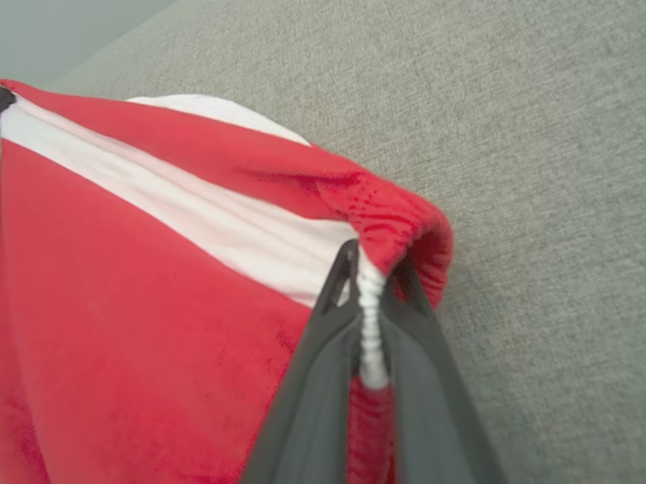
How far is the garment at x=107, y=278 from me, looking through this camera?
Its depth is about 182 mm.
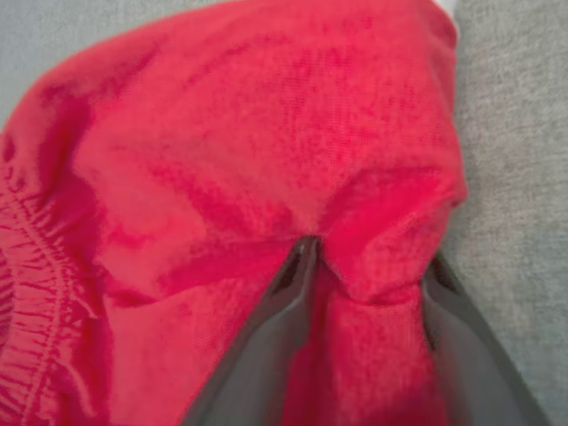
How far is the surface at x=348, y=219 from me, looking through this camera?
Its depth is about 92 mm.
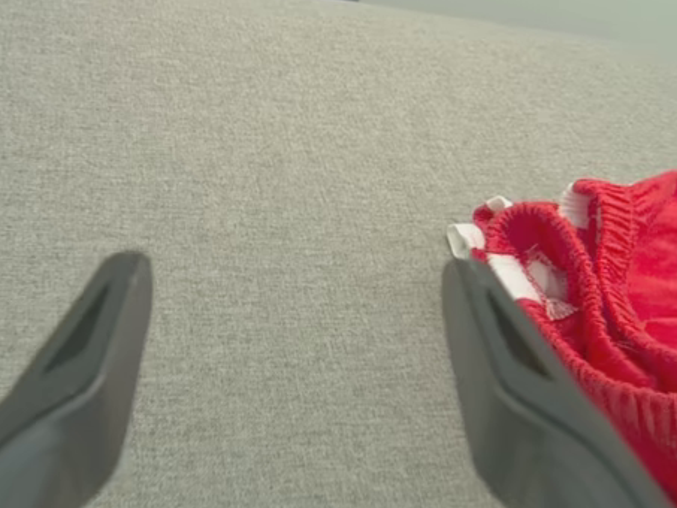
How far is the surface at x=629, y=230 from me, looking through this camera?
Its depth is about 285 mm.
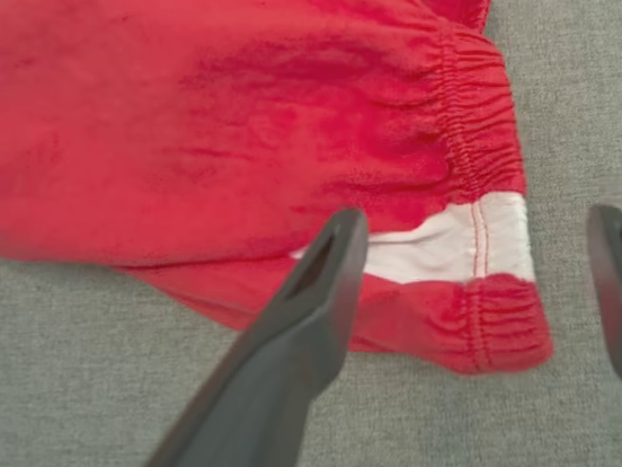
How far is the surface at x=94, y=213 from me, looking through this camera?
Its depth is about 186 mm.
